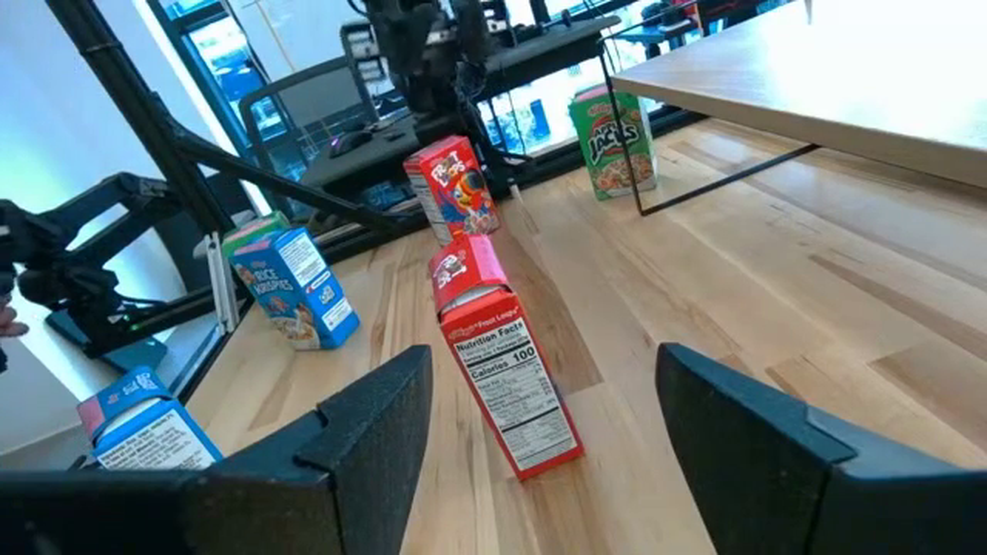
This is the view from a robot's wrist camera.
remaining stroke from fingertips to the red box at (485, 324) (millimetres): 117
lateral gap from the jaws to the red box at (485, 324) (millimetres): left: 20
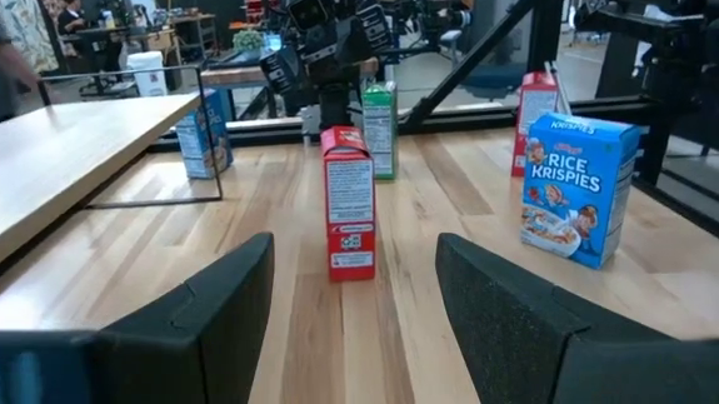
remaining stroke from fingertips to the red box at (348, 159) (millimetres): 215
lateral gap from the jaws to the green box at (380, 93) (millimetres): right: 62
